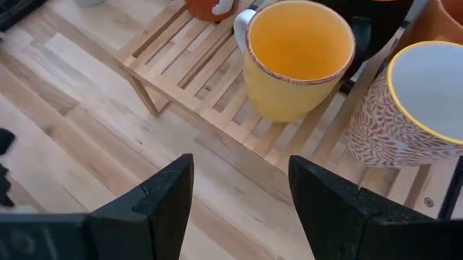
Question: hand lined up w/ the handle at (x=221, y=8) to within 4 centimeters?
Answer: No

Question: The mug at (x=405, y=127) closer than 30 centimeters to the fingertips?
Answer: Yes

